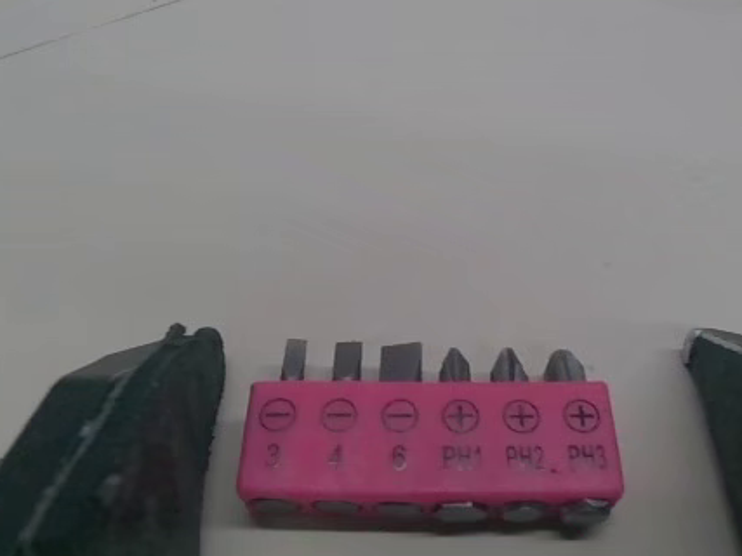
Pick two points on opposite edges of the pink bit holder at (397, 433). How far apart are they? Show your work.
Actual size ≈ 4.8 cm
Edge pixels: (246, 428), (615, 442)
Apparent size = √((615 - 246)² + (442 - 428)²) = 369 px
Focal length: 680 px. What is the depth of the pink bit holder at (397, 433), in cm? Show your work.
Depth = focal length × actual size / apparent size = 680 × 4.8 / 369 = 8.8 cm
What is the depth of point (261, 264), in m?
0.12
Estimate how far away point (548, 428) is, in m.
0.09
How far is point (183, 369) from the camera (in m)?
0.08
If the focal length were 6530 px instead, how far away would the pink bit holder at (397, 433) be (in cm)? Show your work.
Depth = focal length × actual size / apparent size = 6530 × 4.8 / 369 = 84.9 cm
